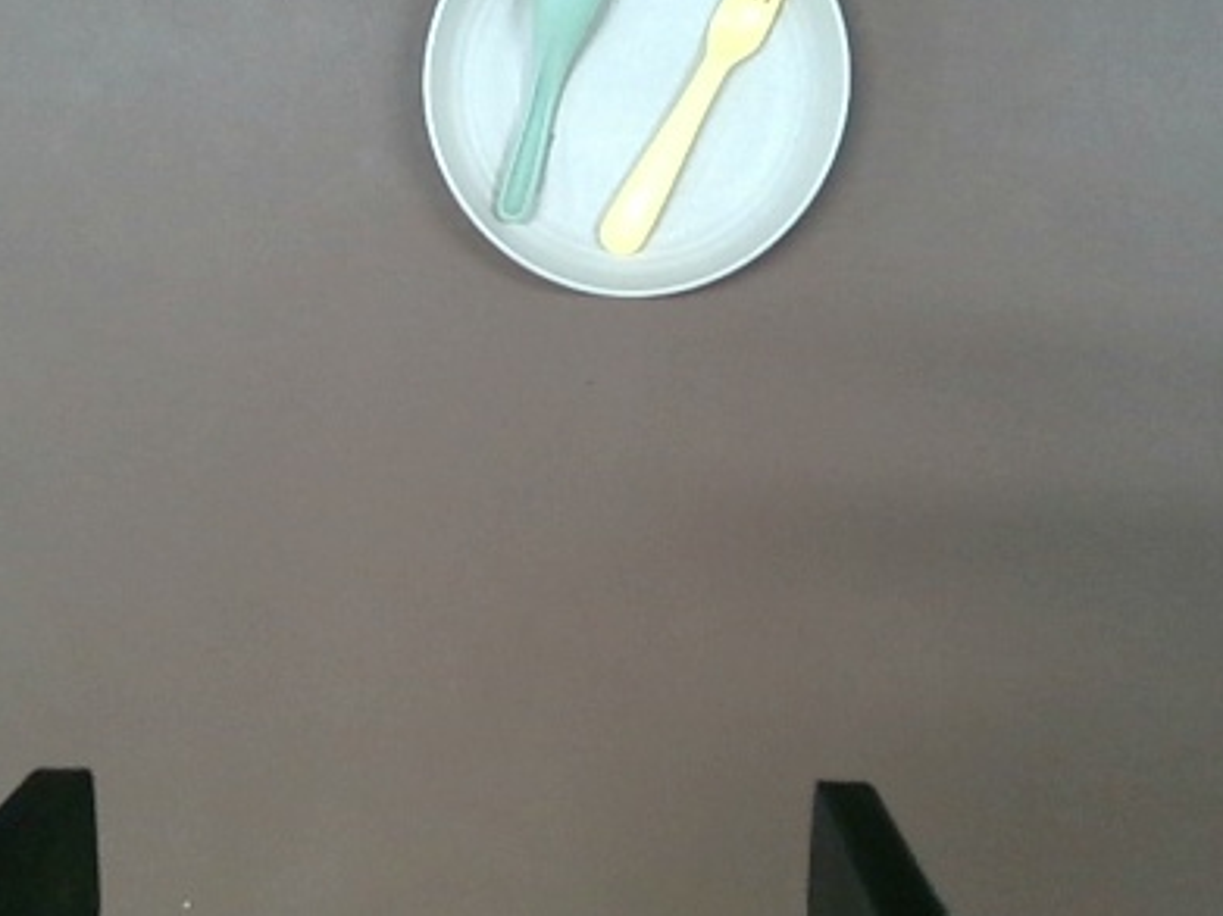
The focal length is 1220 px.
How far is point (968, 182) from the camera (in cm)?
58.9
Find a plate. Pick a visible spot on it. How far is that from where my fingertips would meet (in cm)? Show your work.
Where the fingertips would meet: pixel (456, 849), depth ≈ 16.4 cm
Plate: pixel (755, 173), depth ≈ 59.0 cm
Ahead = object depth − fingertip depth = 59.0 − 16.4 = 42.6 cm
Right of the fingertips ≈ 11.9 cm
Down from the fingertips ≈ -16.8 cm
Distance = √(ahead² + right² + down²) = √(42.6² + 11.9² + (-16.8)²) = 47.3 cm
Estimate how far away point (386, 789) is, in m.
0.662
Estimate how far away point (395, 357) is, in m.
0.618
